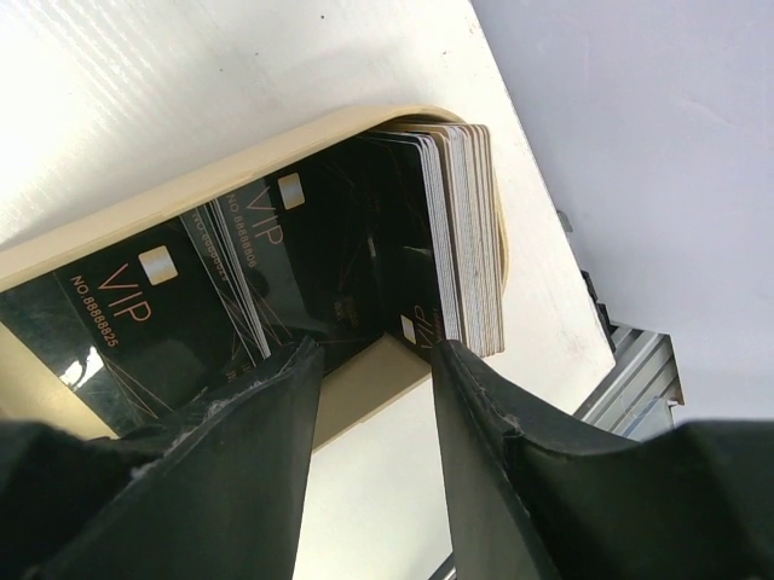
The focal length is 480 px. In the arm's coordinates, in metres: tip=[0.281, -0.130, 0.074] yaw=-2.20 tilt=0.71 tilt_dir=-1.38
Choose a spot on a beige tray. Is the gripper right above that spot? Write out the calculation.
Beige tray: pixel (385, 371)
Where the gripper would land: (322, 300)
Error right in the image ≈ 0.019 m
Error up in the image ≈ -0.029 m
Image right, in the arm's axes = (cos(yaw), sin(yaw)) = (cos(-2.20), sin(-2.20)) = (-0.589, -0.808)
Image up, in the arm's axes = (-sin(yaw), cos(yaw)) = (0.808, -0.589)
Move = error right × image right + error up × image up = 0.019 × (-0.589, -0.808) + (-0.029) × (0.808, -0.589) = (-0.035, 0.002) m
Target = tip + move = (0.281, -0.130) + (-0.035, 0.002) = (0.246, -0.128) m
Distance to move = √((-0.035)² + 0.002²) = 0.035 m
Lined up (within 0.02 m)? 0.035 ≥ 0.02, so no
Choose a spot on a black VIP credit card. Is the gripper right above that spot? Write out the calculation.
Black VIP credit card: pixel (146, 301)
Where the gripper would land: (322, 300)
Error right in the image ≈ -0.060 m
Error up in the image ≈ 0.013 m
Image right, in the arm's axes = (cos(yaw), sin(yaw)) = (cos(-2.20), sin(-2.20)) = (-0.589, -0.808)
Image up, in the arm's axes = (-sin(yaw), cos(yaw)) = (0.808, -0.589)
Move = error right × image right + error up × image up = -0.060 × (-0.589, -0.808) + 0.013 × (0.808, -0.589) = (0.046, 0.041) m
Target = tip + move = (0.281, -0.130) + (0.046, 0.041) = (0.327, -0.089) m
Distance to move = √(0.046² + 0.041²) = 0.062 m
Lined up (within 0.02 m)? 0.062 ≥ 0.02, so no
